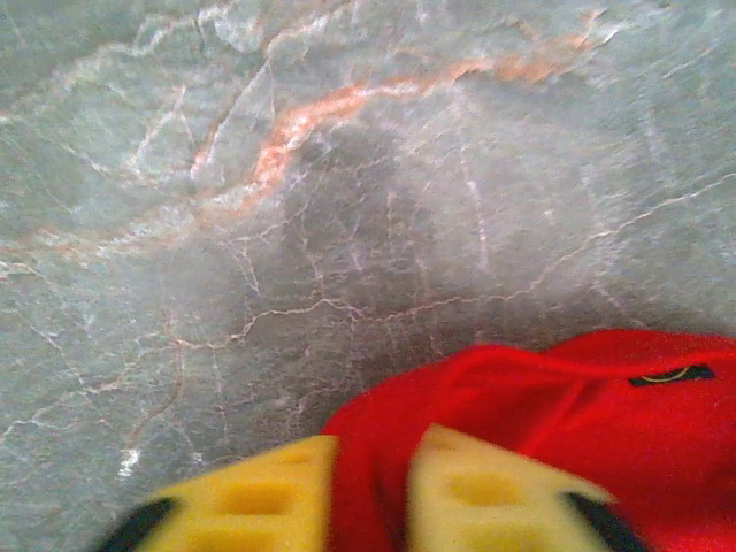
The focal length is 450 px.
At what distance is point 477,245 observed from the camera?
11.1 centimetres

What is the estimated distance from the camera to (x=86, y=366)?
4.38 inches

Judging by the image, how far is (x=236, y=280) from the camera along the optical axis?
0.11 m

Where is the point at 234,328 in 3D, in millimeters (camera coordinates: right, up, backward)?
(-32, -13, -112)

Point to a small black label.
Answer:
(667, 375)

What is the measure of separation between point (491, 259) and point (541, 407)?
0.04 meters

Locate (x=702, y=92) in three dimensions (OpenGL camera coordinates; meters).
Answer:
(0.081, 0.044, -0.107)

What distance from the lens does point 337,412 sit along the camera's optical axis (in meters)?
0.12

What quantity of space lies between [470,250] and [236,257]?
0.06 meters

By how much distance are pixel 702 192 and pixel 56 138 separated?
154 mm

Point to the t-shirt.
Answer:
[598, 426]

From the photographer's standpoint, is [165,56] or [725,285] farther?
[725,285]

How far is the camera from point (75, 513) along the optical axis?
0.392ft

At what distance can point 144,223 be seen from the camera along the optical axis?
0.10 metres

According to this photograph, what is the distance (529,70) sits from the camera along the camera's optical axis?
10.3cm

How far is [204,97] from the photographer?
3.93 inches

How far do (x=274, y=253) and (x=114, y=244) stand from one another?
37mm
